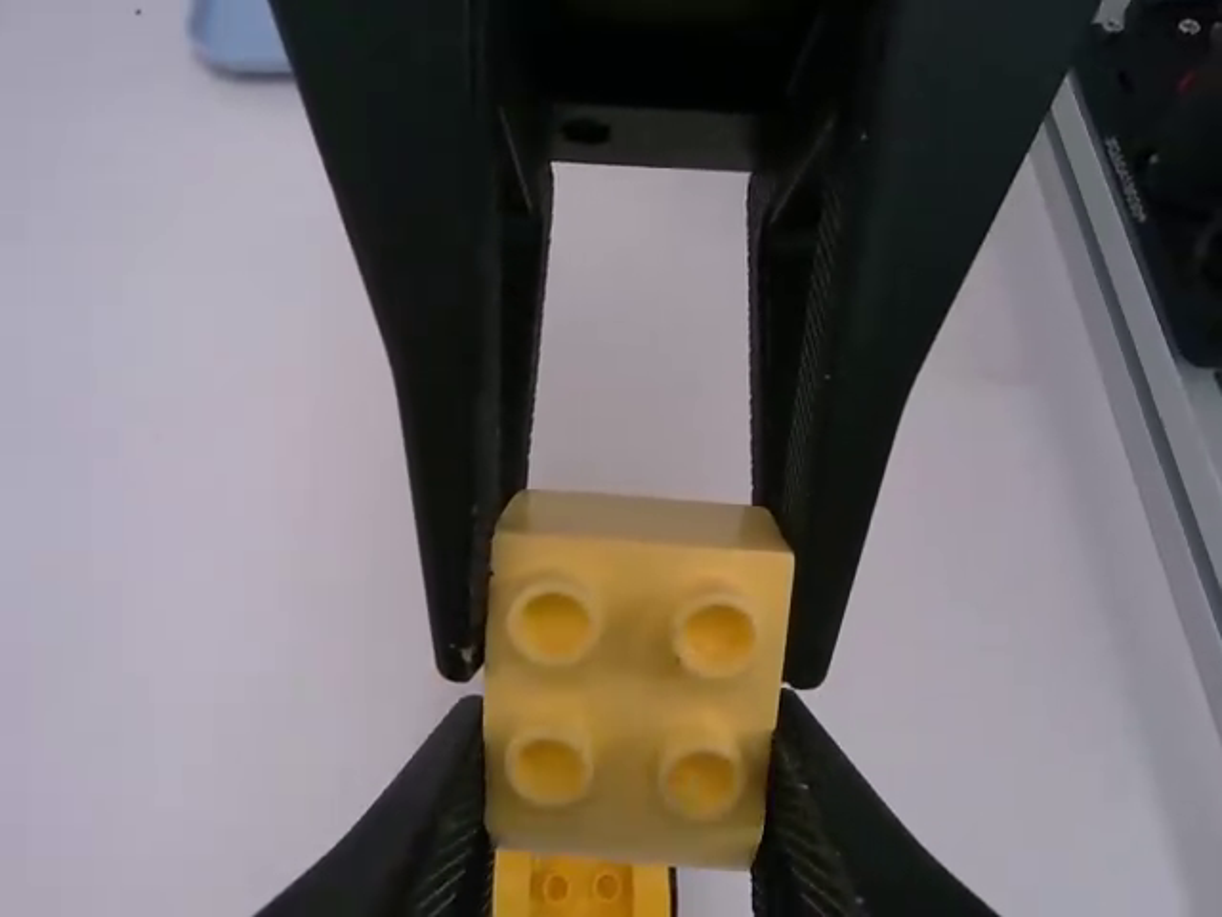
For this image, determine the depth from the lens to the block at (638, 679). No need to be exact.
Roughly 0.08 m

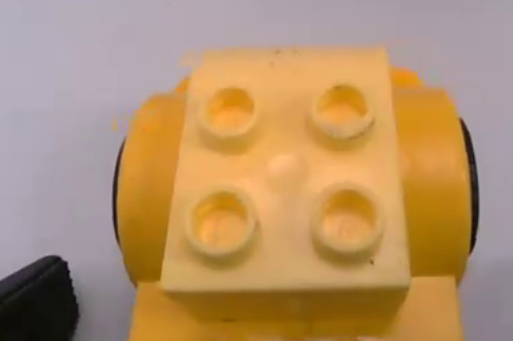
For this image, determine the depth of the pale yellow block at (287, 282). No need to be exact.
Roughly 0.07 m

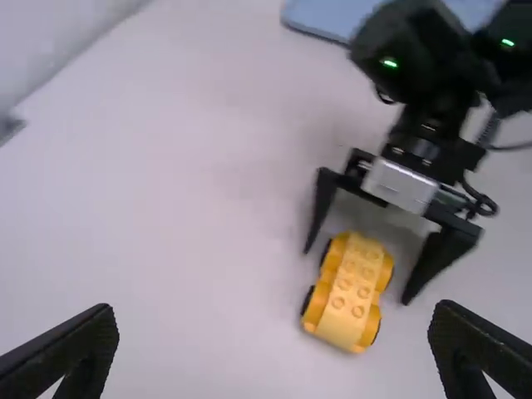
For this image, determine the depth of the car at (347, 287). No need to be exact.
Roughly 0.25 m

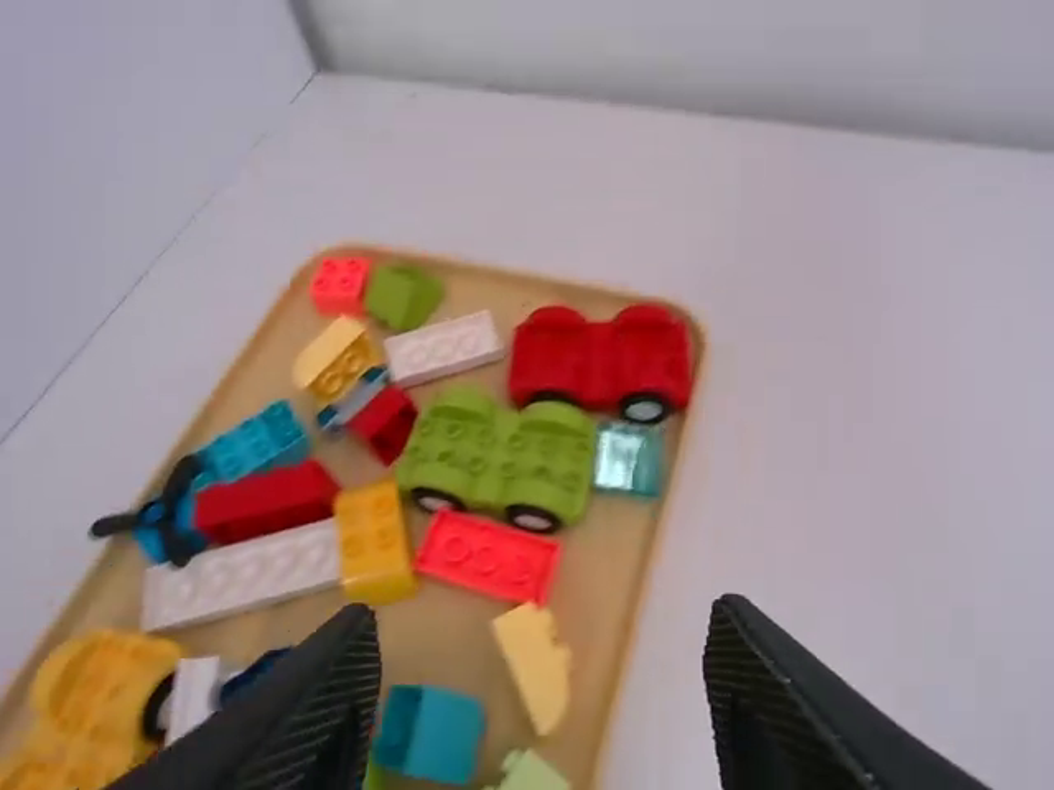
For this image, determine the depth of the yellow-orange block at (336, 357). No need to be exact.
Roughly 0.36 m

